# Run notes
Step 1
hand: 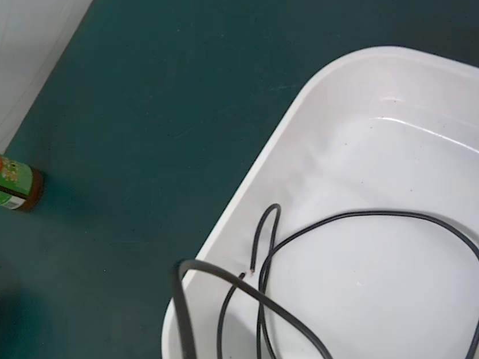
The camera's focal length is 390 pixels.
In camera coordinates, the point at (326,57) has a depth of 342mm.
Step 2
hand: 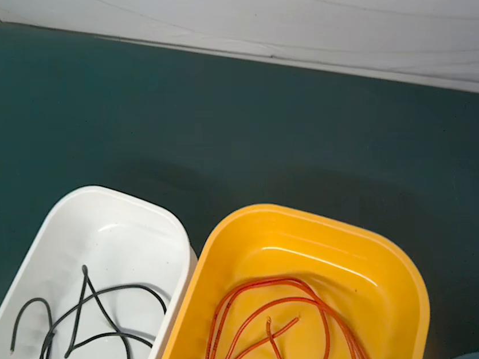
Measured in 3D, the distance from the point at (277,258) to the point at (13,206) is 345mm.
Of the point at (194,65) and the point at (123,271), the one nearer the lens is the point at (123,271).
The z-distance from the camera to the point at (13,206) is 465mm.
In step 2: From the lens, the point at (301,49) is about 452mm away.
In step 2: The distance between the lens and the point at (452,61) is 397mm.
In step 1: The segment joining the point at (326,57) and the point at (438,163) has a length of 123mm.
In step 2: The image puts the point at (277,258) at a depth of 357mm.
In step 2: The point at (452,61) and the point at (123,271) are 375mm apart.
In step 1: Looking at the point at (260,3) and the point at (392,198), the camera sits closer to the point at (392,198).
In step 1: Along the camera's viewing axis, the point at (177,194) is 360mm out.
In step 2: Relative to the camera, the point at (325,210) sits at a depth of 373mm.
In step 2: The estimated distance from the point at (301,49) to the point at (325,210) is 183mm.
